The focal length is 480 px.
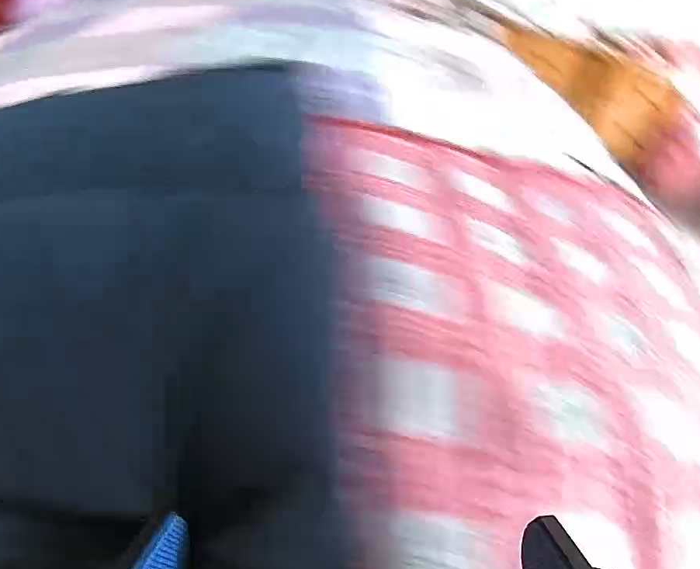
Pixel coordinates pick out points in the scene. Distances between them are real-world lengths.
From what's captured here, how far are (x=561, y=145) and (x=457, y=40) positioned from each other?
54.9 centimetres

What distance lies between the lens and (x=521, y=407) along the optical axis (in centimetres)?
23.4

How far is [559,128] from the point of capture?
64.5 cm

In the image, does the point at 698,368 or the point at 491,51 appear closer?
the point at 698,368

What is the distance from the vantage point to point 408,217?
35.6 centimetres

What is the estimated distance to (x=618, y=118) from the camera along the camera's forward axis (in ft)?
5.239

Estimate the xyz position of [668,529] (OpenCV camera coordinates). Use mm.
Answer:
(172, 120, 187)

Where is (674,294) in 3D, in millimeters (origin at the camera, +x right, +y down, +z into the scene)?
(294, -6, 367)

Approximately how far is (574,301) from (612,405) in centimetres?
9.3

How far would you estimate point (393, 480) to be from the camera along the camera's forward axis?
18.9cm

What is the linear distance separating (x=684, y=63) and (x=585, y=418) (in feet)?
6.790

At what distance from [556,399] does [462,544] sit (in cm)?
10.9

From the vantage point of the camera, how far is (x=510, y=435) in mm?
219

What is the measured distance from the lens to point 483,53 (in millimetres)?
939

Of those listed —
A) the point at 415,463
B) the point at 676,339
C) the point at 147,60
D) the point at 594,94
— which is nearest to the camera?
the point at 415,463

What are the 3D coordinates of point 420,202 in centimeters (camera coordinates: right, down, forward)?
(5.5, -6.7, 37.8)

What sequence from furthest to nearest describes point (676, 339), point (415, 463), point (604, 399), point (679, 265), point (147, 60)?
point (147, 60), point (679, 265), point (676, 339), point (604, 399), point (415, 463)

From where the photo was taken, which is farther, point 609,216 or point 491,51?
point 491,51

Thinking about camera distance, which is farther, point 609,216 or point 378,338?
point 609,216

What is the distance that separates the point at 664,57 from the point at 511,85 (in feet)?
4.604

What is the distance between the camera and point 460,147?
1.600ft

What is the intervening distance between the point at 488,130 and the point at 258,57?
13.98 inches

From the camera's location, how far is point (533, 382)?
0.250 m
